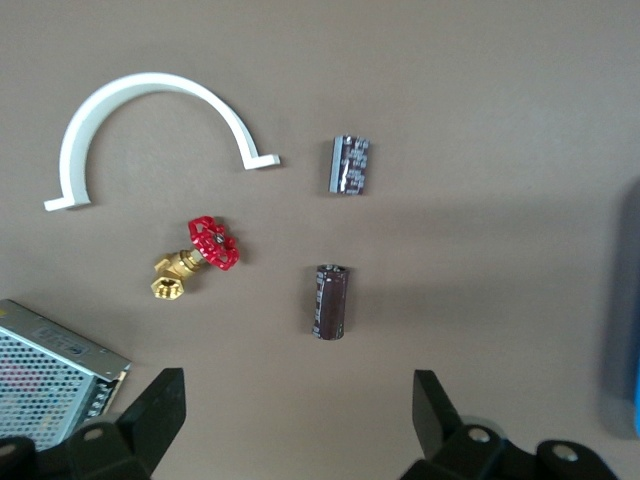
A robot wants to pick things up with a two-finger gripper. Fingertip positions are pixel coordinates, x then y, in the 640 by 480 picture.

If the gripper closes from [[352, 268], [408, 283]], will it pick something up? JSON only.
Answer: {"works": false, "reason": "finger_hits_object"}

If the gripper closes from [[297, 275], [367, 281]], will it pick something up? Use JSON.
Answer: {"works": true}

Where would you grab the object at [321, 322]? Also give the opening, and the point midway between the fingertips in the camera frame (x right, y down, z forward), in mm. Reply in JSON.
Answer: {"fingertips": [[304, 296], [355, 300]], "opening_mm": 48, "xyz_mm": [6, 50, 355]}

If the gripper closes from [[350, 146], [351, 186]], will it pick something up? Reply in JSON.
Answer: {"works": false, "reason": "too_narrow"}

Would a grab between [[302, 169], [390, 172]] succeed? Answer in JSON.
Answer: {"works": true}

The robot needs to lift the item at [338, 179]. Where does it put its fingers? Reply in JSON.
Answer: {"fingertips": [[318, 163], [375, 170]]}

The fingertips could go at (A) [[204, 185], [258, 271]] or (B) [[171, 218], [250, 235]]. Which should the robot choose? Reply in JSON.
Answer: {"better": "B", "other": "slips"}

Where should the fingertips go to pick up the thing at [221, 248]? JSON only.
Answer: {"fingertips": [[189, 208], [239, 274]]}

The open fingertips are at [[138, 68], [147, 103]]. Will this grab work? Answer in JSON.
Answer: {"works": true}

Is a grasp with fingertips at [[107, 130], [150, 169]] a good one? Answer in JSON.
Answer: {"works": false, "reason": "misses"}

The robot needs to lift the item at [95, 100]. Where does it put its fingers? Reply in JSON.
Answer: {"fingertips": [[140, 67], [149, 105]]}

